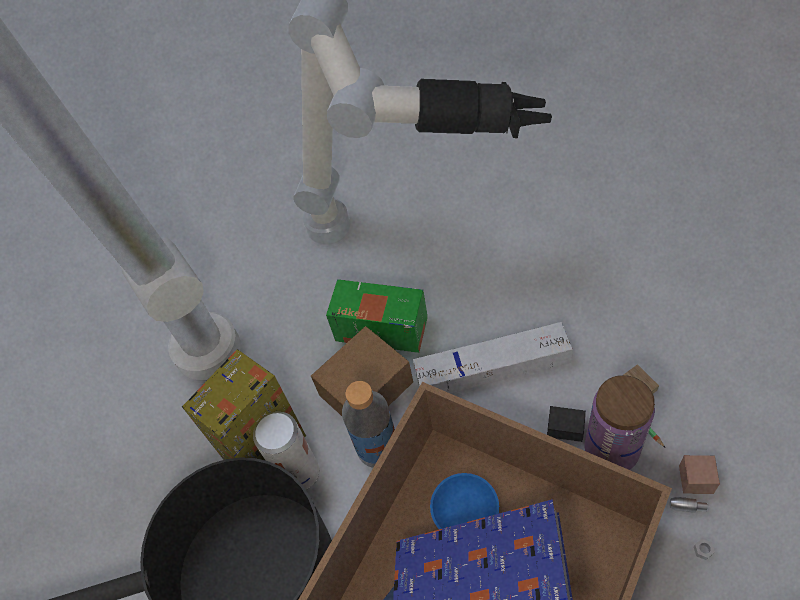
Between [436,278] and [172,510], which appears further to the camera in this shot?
[436,278]

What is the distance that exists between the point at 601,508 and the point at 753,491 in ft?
0.596

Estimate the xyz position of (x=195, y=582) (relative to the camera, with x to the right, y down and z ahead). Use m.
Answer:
(-0.248, 0.343, 0.961)

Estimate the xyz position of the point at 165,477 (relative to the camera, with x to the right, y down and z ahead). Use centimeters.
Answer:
(-30.9, 23.4, 104.6)

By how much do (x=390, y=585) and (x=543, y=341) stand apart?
1.196 feet

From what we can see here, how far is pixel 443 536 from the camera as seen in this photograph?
0.867 meters

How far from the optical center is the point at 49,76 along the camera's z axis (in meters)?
1.535

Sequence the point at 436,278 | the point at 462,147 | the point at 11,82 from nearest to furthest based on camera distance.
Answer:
1. the point at 11,82
2. the point at 436,278
3. the point at 462,147

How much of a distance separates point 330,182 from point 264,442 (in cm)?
41.6

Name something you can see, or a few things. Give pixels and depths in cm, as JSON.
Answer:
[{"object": "box", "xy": [495, 359], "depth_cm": 104.3}, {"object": "jar", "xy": [620, 420], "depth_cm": 86.6}]

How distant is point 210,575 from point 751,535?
64.3 cm

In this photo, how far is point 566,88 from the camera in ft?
4.449

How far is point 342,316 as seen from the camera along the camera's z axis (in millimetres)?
1067

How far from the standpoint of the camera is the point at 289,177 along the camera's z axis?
4.318 ft

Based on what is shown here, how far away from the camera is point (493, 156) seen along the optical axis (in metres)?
1.290

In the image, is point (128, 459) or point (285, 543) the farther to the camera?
point (128, 459)

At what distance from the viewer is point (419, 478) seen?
1002mm

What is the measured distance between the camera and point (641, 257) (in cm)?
115.0
